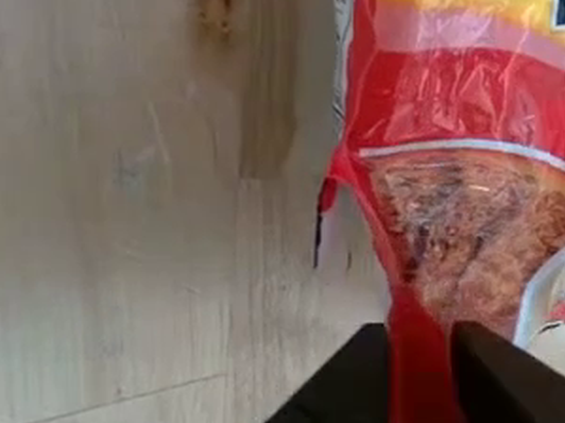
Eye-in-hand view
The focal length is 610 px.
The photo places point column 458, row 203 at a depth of 9 cm.
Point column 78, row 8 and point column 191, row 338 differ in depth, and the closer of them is point column 78, row 8.
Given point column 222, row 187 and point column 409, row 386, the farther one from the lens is point column 222, row 187.
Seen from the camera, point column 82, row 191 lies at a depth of 11 cm.
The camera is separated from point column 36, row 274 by 11 cm.
